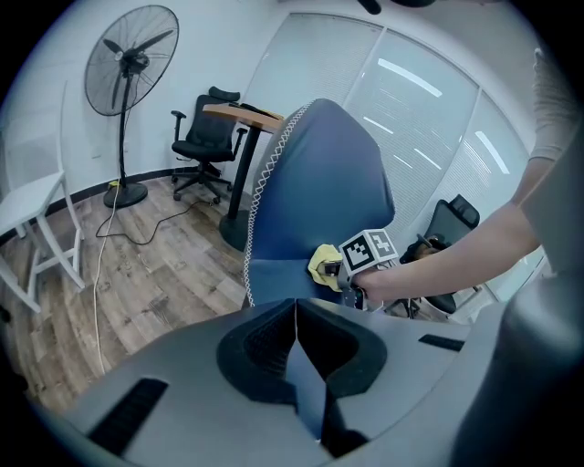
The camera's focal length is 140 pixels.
Q1. need distance the surface at (303, 188) to the surface at (308, 140)
[cm] No need to be exact. Return JSON.
A1. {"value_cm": 8}

Q2. need distance the surface at (181, 149) to the surface at (228, 212)
[cm] No need to be exact. Return JSON.
A2. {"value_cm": 62}

Q3. need distance the surface at (289, 286) to the surface at (401, 294)
[cm] No need to be exact. Return JSON.
A3. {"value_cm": 23}

Q4. Which is at less depth: the surface at (228, 212) or the surface at (303, 188)? Return JSON.
A4. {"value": "surface at (303, 188)"}

Q5. Can you tell me which is farther away, the surface at (308, 140) or the surface at (289, 286)? Return JSON.
A5. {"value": "surface at (289, 286)"}

Q6. What distance separates the surface at (401, 294) from the camera, in cm? No need to be exact. Return JSON.
A6. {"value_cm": 19}

Q7. What distance separates the surface at (181, 149) from the camera, in cm? No need to be exact. Return JSON.
A7. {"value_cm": 76}

